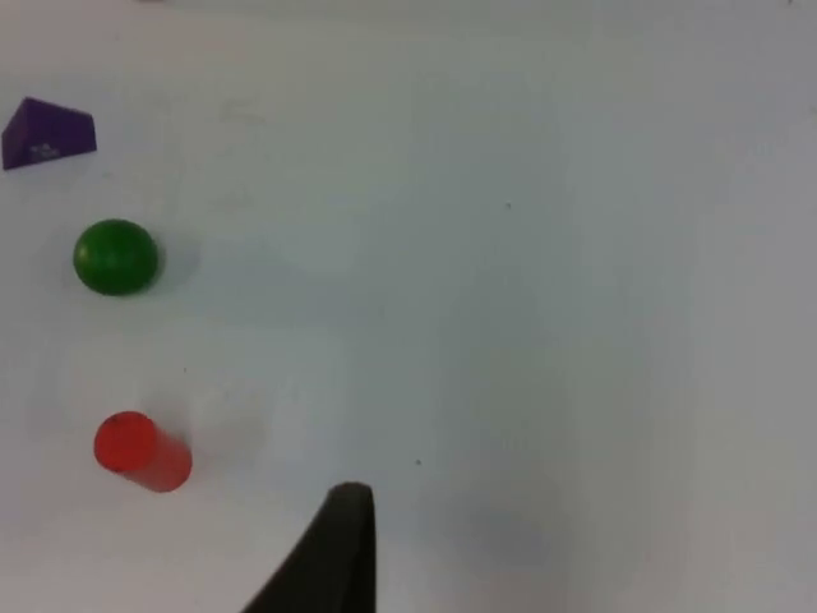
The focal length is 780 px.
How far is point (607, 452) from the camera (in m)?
0.416
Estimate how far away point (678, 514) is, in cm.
40.3
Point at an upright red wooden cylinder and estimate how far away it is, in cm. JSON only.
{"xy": [142, 450], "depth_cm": 35.8}
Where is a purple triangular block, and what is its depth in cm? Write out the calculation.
Position in the image: (50, 134)
Opposite edges: (39, 100), (51, 160)
Apparent span = sqrt((51 - 39)**2 + (160 - 100)**2) = 61 px
Real span ~ 3.6 cm
Depth = focal length * real span / apparent span = 780 * 3.6 / 61 = 46.0 cm
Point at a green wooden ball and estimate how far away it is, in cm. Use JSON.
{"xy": [116, 256], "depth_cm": 42.7}
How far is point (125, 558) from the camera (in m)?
0.398
